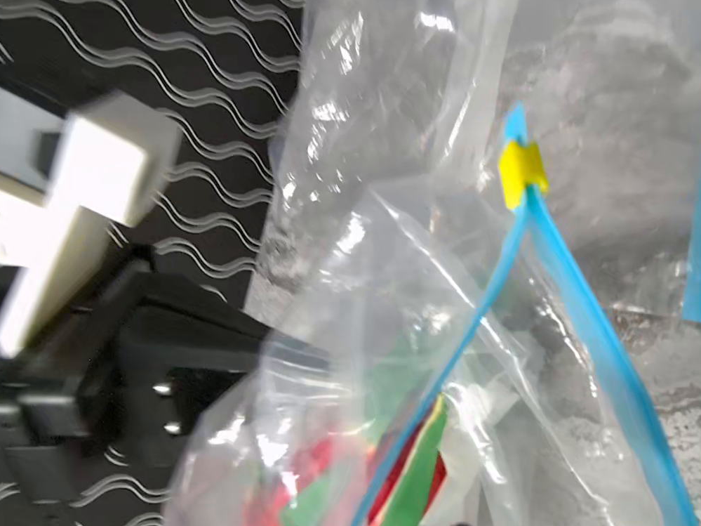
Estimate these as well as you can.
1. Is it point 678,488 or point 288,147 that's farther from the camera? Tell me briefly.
Looks like point 288,147.
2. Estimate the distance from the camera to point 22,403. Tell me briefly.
17.6cm, roughly.
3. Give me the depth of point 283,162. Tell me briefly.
Roughly 54.9cm.
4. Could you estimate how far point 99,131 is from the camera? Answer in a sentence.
It's 15.9cm away.
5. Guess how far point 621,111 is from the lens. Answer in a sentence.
It's 20.9cm away.
